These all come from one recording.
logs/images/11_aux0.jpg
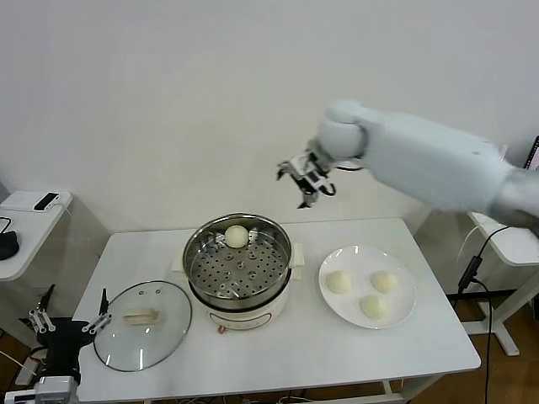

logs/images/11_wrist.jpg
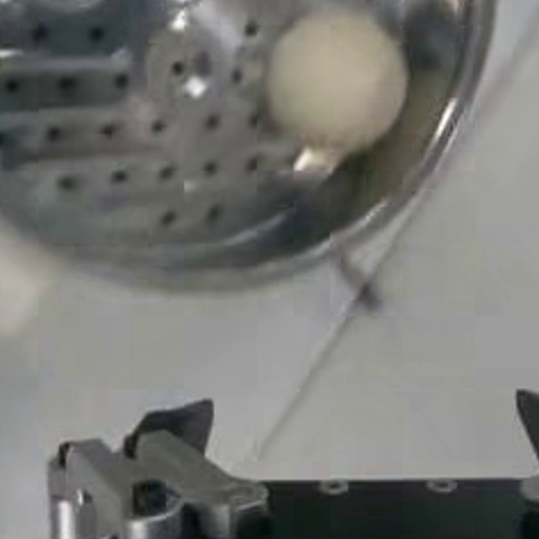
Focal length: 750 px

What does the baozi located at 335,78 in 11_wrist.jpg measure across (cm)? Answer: 6.9
